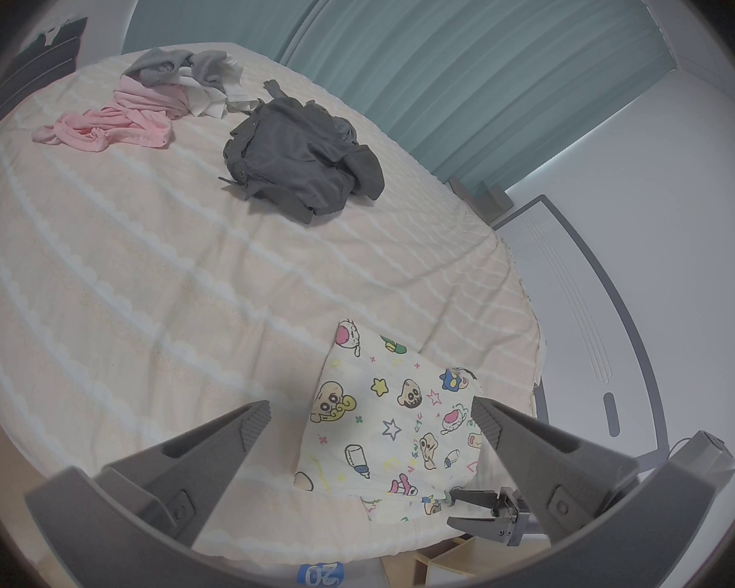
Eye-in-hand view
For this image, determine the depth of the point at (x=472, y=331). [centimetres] Close to 50.6 centimetres.
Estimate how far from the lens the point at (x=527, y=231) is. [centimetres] 106.2 centimetres, roughly.
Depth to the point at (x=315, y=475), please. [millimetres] Approximately 156 millimetres.
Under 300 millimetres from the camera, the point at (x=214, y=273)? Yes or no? yes
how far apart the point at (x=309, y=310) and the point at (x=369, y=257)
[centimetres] Approximately 17.1 centimetres.
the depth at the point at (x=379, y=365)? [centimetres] I'd estimate 25.6 centimetres.
